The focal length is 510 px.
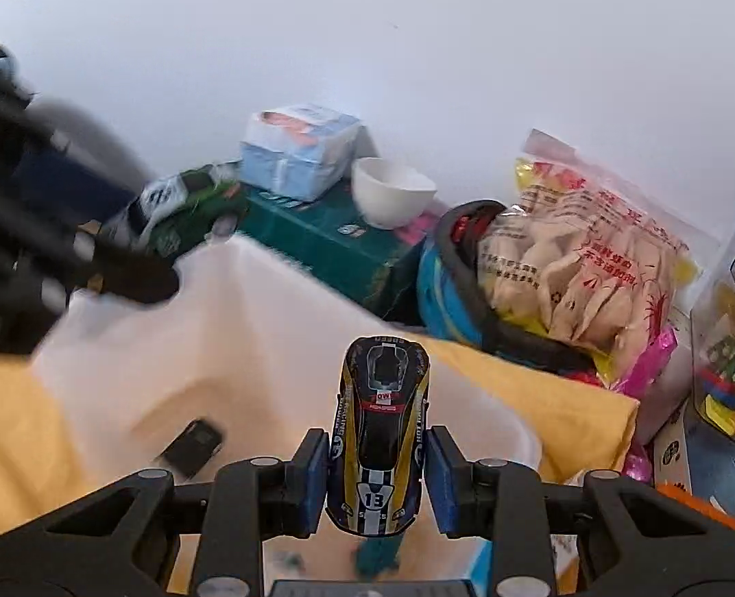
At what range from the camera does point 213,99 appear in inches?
30.47

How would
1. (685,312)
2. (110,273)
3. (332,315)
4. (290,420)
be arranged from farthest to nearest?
1. (685,312)
2. (290,420)
3. (332,315)
4. (110,273)

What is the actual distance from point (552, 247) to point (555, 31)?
0.280 m

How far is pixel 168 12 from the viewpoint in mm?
736

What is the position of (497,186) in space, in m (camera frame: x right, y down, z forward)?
(0.170, -0.149, 0.647)

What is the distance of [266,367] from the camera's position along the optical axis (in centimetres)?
39.2

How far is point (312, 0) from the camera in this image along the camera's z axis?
25.22 inches

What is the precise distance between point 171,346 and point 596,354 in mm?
410

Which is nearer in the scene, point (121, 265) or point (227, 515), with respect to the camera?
point (227, 515)

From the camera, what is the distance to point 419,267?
0.592 meters

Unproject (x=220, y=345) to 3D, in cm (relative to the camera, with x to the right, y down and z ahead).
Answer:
(-11.9, 3.7, 40.1)

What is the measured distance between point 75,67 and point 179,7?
333 mm

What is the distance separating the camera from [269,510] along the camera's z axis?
0.317ft

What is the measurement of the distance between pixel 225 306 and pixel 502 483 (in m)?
0.320

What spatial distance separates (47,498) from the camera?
28.4 centimetres

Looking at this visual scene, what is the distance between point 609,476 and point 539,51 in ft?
1.964

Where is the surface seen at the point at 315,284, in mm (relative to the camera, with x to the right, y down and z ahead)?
(-36, -9, 348)

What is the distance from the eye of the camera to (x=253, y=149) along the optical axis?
0.577m

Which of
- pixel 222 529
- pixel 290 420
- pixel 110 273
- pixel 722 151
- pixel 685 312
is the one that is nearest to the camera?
pixel 222 529

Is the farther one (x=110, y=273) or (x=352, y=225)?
(x=352, y=225)

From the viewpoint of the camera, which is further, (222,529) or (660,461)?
(660,461)

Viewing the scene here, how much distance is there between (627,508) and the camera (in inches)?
3.02

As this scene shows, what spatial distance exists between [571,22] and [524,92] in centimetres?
11.3
